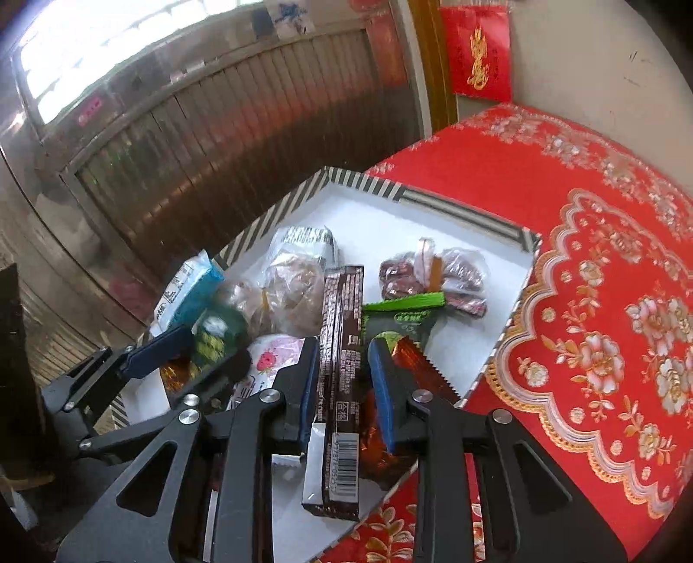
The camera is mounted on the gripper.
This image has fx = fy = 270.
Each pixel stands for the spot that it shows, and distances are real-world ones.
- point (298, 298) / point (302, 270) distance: 2.0 centimetres
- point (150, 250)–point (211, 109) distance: 25.6 centimetres
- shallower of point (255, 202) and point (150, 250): Point (150, 250)
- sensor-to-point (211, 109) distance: 31.8 centimetres
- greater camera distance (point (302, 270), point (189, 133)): Point (189, 133)
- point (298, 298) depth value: 17.4 centimetres
